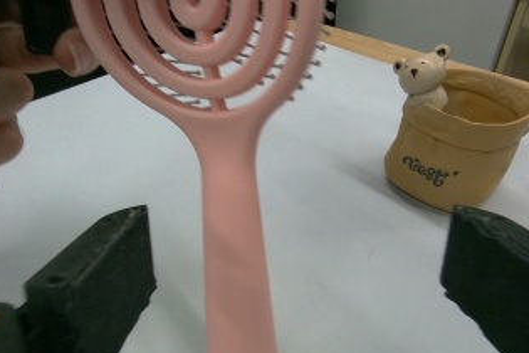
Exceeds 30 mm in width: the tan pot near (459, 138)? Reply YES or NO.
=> YES
